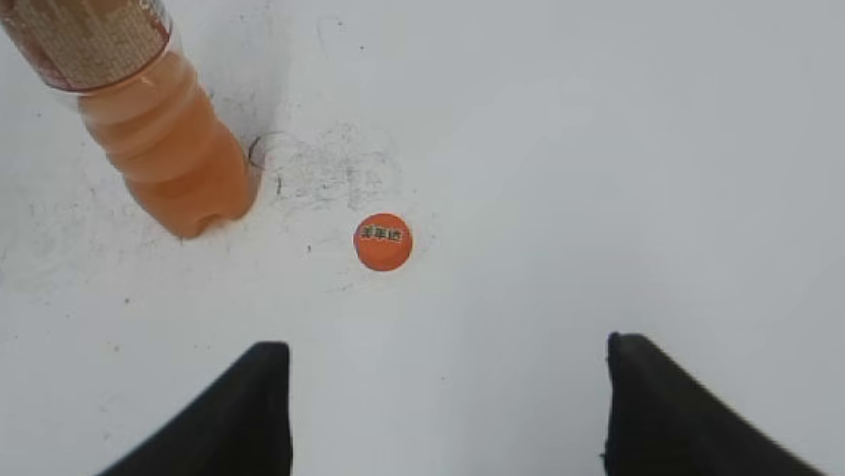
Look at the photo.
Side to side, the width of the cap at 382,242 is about 1.2 in.
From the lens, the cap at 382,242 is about 14.4 in away.
